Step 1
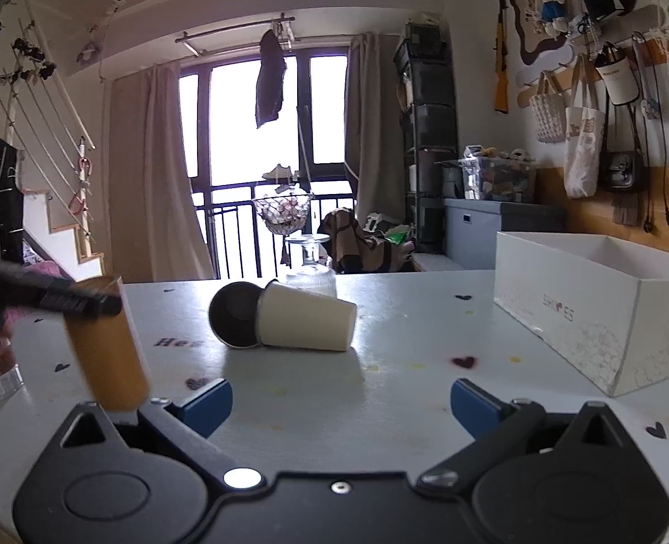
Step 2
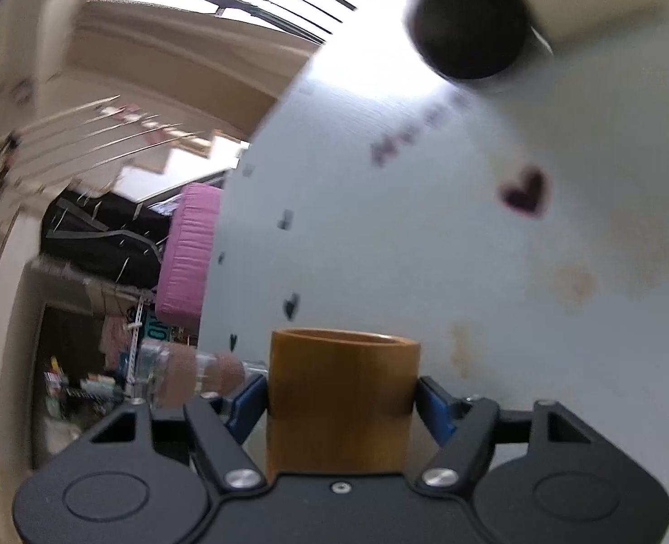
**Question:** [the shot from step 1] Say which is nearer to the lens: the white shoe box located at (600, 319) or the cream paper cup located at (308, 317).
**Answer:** the white shoe box

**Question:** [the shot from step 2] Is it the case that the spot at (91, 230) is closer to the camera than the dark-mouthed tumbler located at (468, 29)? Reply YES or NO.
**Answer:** NO

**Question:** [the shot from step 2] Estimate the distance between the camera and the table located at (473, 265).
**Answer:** 0.15 m

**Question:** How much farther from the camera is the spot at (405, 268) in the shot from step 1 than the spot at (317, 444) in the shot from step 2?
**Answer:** 1.78 m

